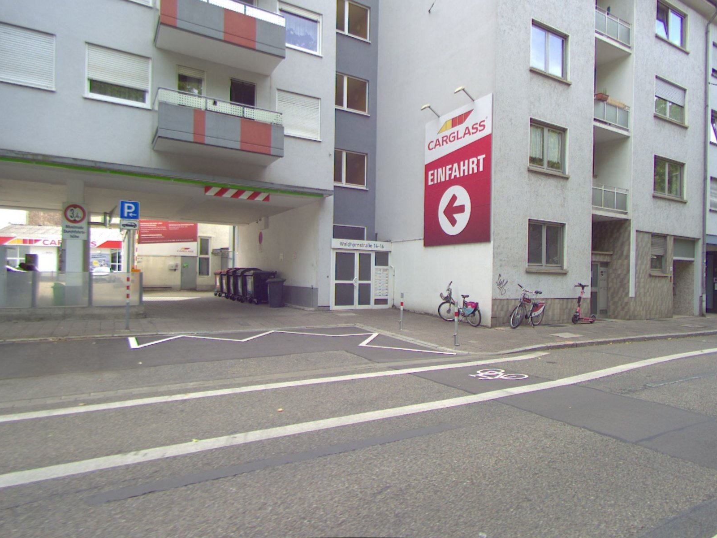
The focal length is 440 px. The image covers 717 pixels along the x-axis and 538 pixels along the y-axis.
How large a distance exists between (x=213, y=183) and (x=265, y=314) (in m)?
4.10

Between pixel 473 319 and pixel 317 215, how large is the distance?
629 centimetres

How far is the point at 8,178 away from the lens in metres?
13.2

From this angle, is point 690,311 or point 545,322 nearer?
point 545,322

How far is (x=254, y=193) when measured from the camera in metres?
13.9

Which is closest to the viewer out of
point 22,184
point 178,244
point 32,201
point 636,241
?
point 22,184

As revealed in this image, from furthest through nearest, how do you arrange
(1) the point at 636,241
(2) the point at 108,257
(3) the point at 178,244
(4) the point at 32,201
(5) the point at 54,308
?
(2) the point at 108,257, (3) the point at 178,244, (4) the point at 32,201, (1) the point at 636,241, (5) the point at 54,308

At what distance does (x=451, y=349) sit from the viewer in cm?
903

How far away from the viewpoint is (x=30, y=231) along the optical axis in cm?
4490

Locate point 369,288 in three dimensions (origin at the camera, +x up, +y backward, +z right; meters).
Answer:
(-0.69, -16.40, 0.42)

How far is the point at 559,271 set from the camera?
1391 cm

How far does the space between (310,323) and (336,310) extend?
2.57 meters

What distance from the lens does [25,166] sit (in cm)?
1149

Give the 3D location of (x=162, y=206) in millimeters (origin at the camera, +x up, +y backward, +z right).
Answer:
(2507, -18306, -8123)

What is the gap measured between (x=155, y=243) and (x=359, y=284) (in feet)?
54.3

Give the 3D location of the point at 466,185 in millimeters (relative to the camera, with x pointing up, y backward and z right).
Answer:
(2363, -13035, 3183)

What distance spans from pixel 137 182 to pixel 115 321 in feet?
14.3

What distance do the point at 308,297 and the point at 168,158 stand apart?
616 cm

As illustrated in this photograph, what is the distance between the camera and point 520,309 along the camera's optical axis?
39.4ft

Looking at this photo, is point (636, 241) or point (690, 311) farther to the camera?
point (690, 311)

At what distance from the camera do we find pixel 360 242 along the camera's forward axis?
16.0m

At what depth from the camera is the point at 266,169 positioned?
14263 millimetres

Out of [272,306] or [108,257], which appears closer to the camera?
[272,306]
